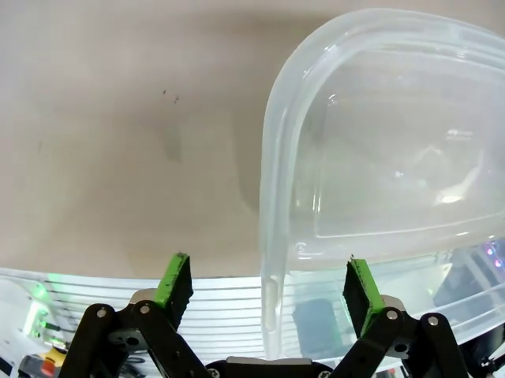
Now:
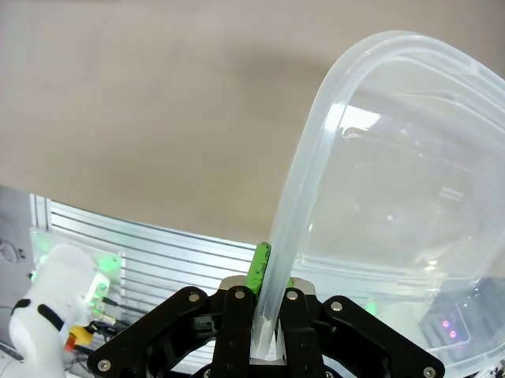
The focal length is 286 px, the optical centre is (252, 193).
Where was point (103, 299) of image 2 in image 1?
[46, 325]
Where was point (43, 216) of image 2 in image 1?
out of view
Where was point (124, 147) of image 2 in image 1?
out of view
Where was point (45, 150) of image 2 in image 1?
out of view
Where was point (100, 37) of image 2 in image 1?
out of view
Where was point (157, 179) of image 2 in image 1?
out of view
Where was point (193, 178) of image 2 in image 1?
out of view
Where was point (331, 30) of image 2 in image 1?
out of view
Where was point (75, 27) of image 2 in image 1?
out of view
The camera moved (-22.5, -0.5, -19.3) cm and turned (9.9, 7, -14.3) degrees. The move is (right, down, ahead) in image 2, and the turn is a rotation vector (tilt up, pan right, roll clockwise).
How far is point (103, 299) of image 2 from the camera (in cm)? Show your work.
In image 1: (46, 325)
Lens distortion: too large to triangulate
Depth by eye ≈ 54.0 cm
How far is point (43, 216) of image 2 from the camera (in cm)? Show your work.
In image 1: out of view, so can't triangulate
Depth by eye ≈ 50.8 cm
